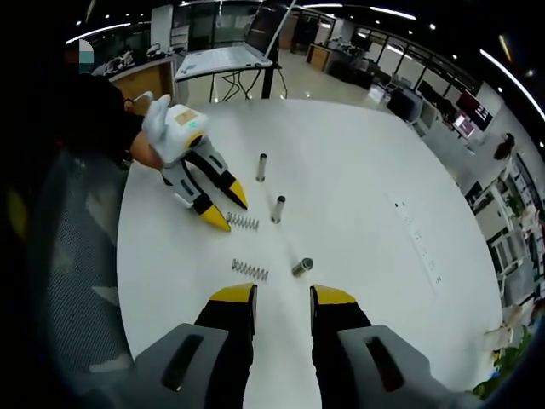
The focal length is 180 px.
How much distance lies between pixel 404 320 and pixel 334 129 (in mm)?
524

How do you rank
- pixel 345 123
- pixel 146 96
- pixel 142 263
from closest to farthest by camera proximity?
pixel 142 263, pixel 345 123, pixel 146 96

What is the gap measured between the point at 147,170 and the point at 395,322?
0.561 meters

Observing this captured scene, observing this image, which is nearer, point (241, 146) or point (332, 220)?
point (332, 220)

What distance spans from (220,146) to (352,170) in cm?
30.7

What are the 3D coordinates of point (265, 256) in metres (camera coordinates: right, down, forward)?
(-0.022, 0.070, 0.256)

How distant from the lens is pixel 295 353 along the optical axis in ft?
0.601

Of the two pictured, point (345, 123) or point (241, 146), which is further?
point (345, 123)

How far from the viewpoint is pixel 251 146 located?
380mm

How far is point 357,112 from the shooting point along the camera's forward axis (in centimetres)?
63.1

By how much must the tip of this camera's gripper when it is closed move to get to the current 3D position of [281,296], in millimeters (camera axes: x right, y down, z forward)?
(-3, 59, 102)

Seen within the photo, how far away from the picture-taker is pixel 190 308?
0.633 ft

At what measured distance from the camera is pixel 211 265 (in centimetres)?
23.4

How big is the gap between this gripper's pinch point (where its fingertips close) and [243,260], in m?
0.134

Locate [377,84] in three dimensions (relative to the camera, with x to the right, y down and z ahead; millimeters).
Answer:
(2775, -3518, 3694)

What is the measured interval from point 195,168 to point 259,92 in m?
2.365

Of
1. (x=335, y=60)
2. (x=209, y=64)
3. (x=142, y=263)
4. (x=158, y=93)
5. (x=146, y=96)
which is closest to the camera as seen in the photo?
(x=142, y=263)

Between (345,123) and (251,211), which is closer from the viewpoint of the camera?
(251,211)

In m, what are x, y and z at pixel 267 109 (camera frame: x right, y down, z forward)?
(-0.038, -0.300, 0.491)

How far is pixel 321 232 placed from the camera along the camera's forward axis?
0.962 feet

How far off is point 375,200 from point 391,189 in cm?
8.4

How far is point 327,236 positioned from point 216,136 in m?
0.328

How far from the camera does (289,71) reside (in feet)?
10.411

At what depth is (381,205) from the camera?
1.162ft

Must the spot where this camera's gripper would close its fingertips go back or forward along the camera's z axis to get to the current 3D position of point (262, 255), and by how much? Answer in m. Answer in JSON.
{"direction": "forward", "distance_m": 0.130}

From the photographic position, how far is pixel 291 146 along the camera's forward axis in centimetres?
40.2

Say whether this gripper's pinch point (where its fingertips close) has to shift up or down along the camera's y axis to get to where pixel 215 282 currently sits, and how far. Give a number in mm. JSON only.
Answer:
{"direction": "down", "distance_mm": 41}
